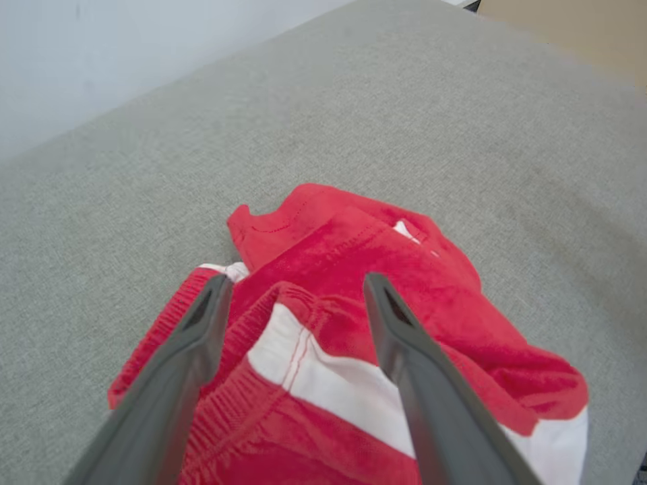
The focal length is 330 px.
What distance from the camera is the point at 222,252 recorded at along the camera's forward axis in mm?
203

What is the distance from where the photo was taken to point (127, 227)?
0.684 ft

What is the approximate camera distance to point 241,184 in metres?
0.24

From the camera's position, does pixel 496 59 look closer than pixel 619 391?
No

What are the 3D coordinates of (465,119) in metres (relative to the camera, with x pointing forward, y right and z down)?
(0.312, 0.128, -0.111)

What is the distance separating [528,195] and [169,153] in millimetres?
278

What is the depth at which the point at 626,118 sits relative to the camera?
34.6 centimetres

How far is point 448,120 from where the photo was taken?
30.8 centimetres

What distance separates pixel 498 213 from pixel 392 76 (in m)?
0.19

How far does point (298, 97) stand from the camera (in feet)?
1.02

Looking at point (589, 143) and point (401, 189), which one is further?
point (589, 143)

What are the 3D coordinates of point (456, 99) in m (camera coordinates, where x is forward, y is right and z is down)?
(0.331, 0.128, -0.138)

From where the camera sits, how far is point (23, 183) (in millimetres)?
229

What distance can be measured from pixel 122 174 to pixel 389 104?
23.9 centimetres

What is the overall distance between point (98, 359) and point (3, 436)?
51mm

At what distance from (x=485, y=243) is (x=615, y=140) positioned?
0.676 feet

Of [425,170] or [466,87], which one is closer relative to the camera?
[425,170]

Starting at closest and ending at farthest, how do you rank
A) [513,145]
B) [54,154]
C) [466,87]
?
[54,154] < [513,145] < [466,87]

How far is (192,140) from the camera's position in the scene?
26.5 centimetres

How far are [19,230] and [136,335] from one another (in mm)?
125

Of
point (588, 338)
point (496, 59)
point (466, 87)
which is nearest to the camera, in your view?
point (588, 338)

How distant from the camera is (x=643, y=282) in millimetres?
234

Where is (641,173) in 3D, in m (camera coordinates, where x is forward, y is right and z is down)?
(0.297, 0.269, -0.058)
